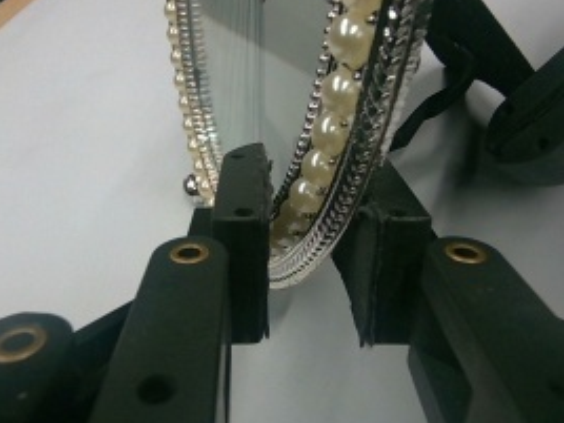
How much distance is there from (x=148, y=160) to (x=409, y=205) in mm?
150

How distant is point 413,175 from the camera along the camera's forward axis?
0.544 ft

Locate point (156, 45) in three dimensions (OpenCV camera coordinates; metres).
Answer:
(-0.074, -0.099, 0.267)

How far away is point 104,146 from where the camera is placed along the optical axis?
0.723 ft

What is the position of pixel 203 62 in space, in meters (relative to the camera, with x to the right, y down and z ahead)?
(-0.024, -0.046, 0.139)

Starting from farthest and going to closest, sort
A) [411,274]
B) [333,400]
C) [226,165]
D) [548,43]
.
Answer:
[548,43], [333,400], [226,165], [411,274]

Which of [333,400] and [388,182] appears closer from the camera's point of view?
[388,182]

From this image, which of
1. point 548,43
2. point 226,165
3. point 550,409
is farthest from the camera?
point 548,43

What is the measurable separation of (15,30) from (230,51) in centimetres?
28.6

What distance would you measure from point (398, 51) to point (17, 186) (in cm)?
20.8

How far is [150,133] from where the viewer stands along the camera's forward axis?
8.58 inches

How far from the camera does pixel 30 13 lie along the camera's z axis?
34.7 centimetres

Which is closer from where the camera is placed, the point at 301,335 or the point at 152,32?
the point at 301,335

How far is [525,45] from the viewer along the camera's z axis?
7.54 inches

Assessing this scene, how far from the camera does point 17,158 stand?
0.231 m

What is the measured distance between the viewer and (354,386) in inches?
5.05

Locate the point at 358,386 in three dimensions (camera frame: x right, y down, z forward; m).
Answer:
(0.021, 0.049, 0.128)

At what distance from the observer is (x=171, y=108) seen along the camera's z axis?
0.226 meters

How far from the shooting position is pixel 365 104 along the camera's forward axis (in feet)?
0.246

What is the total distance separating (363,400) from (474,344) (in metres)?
0.075

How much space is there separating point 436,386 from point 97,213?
0.525ft

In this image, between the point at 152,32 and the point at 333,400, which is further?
the point at 152,32
